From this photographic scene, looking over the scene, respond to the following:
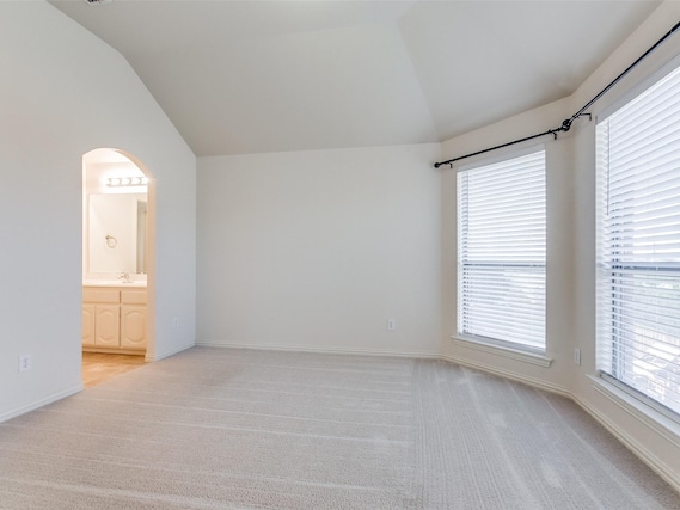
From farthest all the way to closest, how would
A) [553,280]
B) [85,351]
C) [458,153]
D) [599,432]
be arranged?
[85,351], [458,153], [553,280], [599,432]

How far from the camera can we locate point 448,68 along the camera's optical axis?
2.83 meters

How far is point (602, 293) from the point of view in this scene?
2.31 meters

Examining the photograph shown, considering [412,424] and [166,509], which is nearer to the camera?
[166,509]

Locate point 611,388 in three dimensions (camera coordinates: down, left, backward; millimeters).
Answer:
(879, -1785, -2148)

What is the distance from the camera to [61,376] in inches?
110

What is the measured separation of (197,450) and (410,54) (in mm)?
3306

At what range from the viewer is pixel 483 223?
3.34 metres

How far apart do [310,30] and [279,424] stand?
3.10 meters

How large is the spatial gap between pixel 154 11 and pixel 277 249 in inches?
97.5

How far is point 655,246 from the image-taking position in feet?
6.11

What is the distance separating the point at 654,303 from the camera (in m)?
1.85

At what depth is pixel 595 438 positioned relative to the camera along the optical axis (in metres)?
2.02

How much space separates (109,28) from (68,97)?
0.70 m

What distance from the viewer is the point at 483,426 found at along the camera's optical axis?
219cm

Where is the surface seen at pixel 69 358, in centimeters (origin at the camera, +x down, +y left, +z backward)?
(85, 220, -286)

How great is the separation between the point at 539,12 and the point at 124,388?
4221mm

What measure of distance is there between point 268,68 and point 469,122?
79.1 inches

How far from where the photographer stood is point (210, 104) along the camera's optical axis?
3.71 metres

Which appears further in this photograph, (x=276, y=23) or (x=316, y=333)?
(x=316, y=333)

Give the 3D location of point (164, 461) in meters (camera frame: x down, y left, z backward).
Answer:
(1.13, 0.96, -1.89)

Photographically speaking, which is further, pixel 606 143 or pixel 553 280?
pixel 553 280

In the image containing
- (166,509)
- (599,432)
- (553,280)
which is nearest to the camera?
(166,509)
